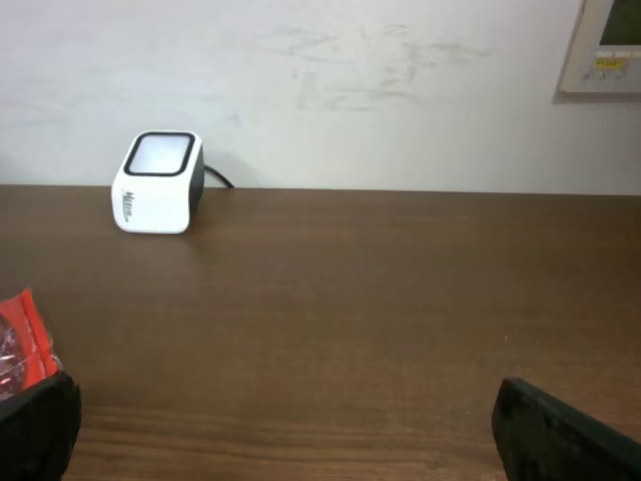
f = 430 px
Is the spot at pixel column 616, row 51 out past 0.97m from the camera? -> no
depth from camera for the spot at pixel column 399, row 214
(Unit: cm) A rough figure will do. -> about 57cm
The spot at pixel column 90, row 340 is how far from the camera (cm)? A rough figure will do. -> about 34cm
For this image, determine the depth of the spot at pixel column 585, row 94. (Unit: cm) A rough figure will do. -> about 59cm
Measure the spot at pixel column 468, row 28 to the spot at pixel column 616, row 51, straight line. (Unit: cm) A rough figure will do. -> about 18cm
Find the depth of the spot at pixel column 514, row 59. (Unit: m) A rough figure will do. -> about 0.56m
